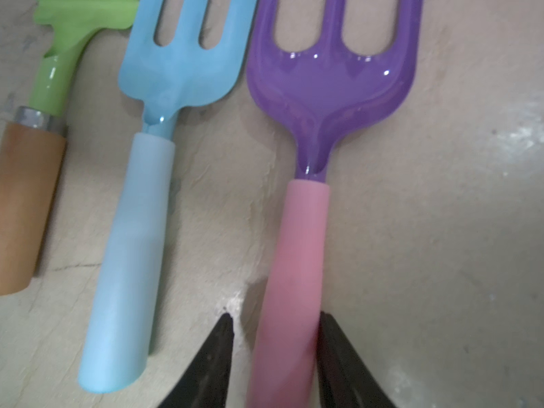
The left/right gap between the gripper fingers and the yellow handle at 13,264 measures 0.133m left.
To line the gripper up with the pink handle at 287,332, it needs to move 0.004m right.
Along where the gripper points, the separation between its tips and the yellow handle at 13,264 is 0.026m.
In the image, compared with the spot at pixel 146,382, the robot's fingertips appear higher.
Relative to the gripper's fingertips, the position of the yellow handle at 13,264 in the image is higher.
